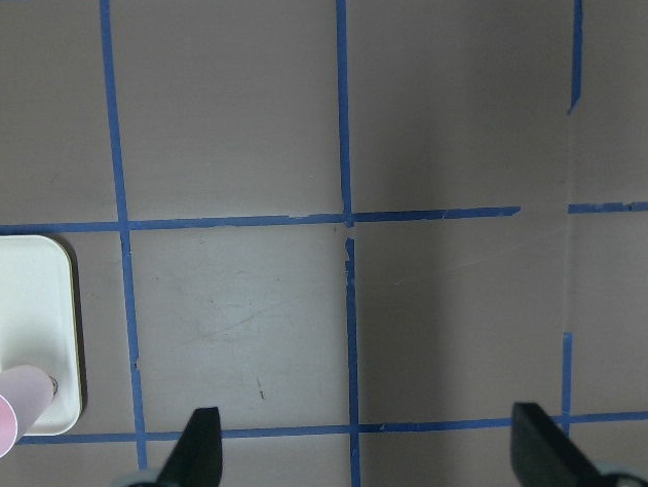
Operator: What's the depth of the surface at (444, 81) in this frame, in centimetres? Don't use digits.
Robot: forty-nine centimetres
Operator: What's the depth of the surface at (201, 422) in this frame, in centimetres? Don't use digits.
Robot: thirteen centimetres
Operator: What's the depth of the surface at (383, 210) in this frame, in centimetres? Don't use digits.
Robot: fifty-one centimetres
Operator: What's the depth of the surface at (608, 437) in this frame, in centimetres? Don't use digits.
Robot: fifty-four centimetres
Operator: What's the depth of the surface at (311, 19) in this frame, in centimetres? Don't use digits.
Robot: forty-eight centimetres
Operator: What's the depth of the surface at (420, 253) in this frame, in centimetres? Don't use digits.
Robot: fifty-two centimetres
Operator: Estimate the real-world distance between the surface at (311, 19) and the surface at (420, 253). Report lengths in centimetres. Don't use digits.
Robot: twenty-seven centimetres
